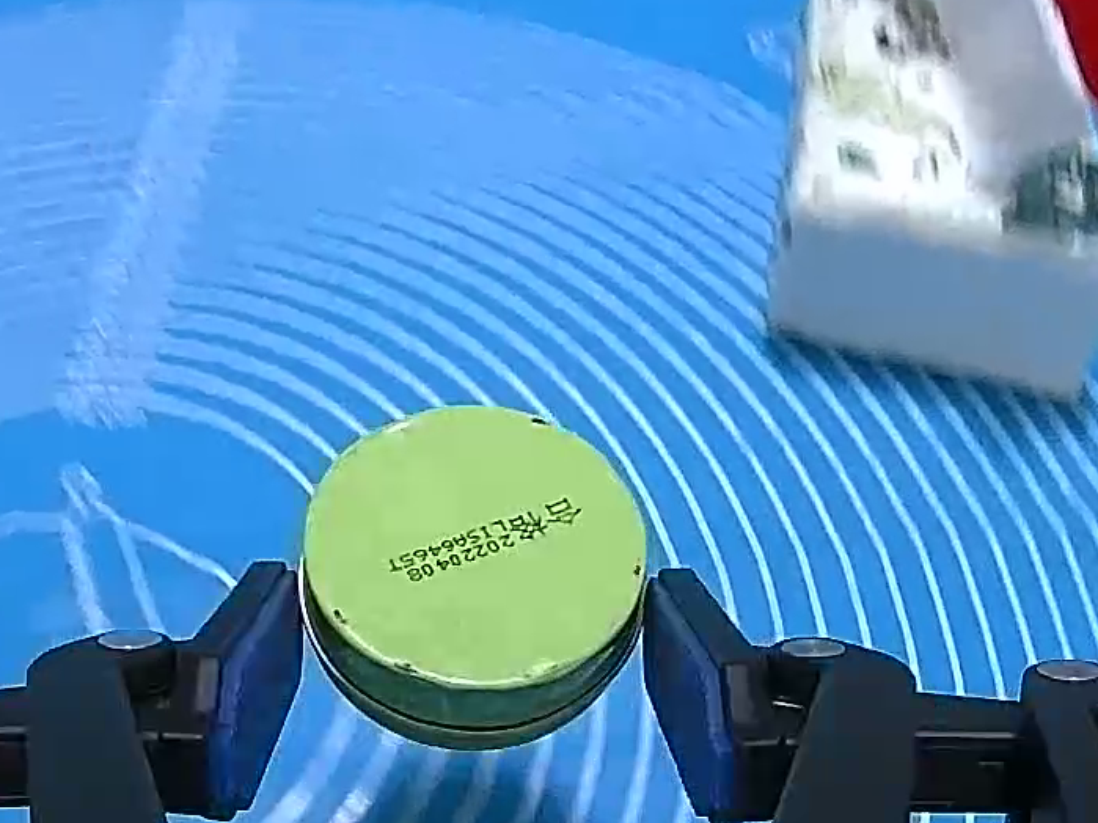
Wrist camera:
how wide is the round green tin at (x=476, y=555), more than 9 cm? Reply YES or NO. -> NO.
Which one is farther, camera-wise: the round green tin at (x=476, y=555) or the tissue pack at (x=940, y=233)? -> tissue pack
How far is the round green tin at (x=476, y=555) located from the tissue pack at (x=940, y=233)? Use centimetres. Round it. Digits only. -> 18
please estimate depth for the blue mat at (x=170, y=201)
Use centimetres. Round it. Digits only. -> 34
